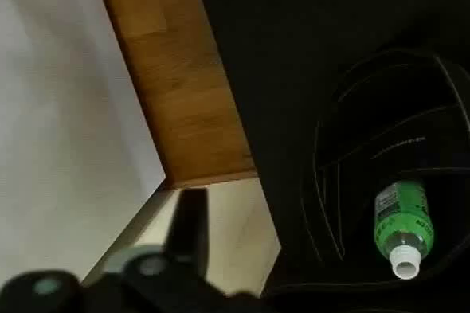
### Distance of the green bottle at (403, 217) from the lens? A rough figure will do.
65cm.

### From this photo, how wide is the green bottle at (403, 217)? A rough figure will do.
Around 7cm across.

